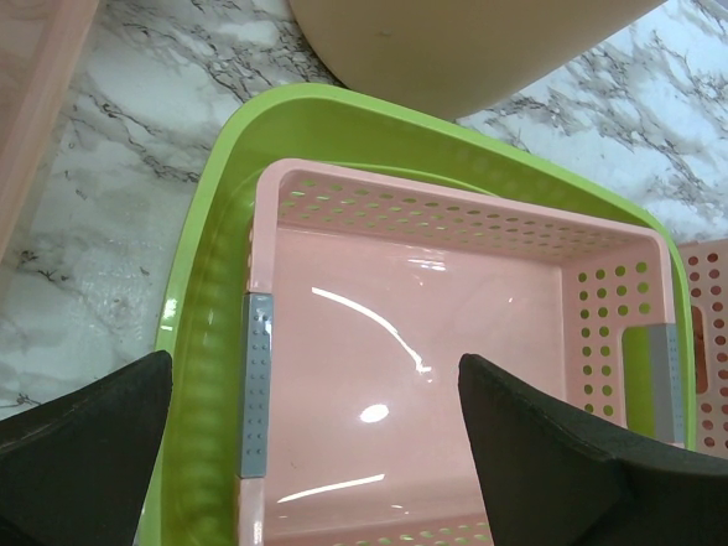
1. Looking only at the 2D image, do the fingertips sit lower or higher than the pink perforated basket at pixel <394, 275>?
Lower.
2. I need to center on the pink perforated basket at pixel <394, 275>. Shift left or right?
Right.
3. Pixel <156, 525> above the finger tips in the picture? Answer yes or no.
No.
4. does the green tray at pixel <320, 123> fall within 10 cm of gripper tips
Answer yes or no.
No.
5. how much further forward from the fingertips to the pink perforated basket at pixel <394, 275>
0.154 m.
